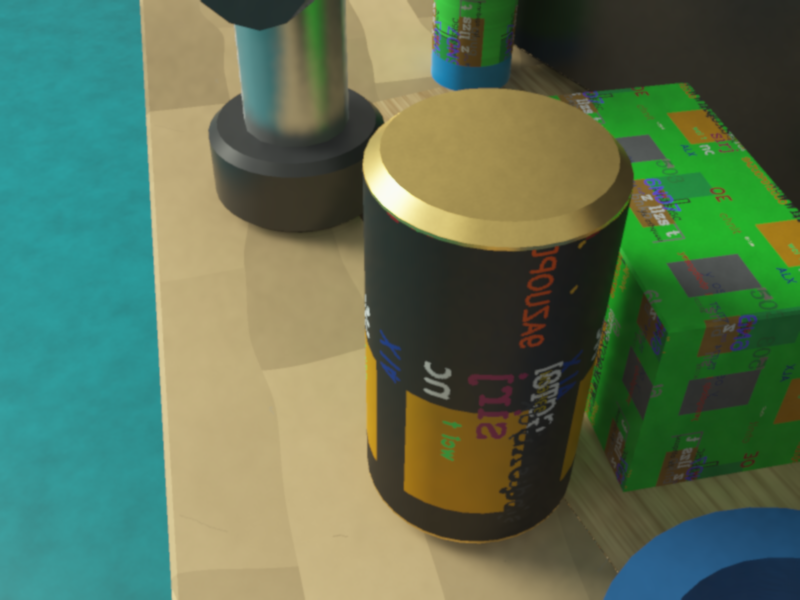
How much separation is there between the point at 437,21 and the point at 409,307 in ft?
0.929

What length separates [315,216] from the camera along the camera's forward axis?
0.392m

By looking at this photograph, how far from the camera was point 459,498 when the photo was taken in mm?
271

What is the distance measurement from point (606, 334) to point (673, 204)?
46 millimetres

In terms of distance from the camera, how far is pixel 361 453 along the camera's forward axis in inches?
12.42

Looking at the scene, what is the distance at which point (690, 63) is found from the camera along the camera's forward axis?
415mm

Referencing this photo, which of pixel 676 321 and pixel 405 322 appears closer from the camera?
pixel 405 322

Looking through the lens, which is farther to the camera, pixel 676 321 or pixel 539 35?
pixel 539 35

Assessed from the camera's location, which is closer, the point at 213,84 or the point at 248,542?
the point at 248,542

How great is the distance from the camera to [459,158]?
22.7 cm

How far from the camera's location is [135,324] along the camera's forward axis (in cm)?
141.8

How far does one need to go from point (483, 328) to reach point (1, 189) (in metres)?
1.622

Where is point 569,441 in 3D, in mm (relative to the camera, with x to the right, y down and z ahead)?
(49, 41, 272)

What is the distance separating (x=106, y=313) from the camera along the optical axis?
1435 millimetres

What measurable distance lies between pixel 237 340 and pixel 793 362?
0.628ft

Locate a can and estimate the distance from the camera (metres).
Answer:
(485, 304), 0.220 metres

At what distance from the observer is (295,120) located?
1.243 ft

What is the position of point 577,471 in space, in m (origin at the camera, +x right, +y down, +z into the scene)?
(0.058, 0.056, 0.311)
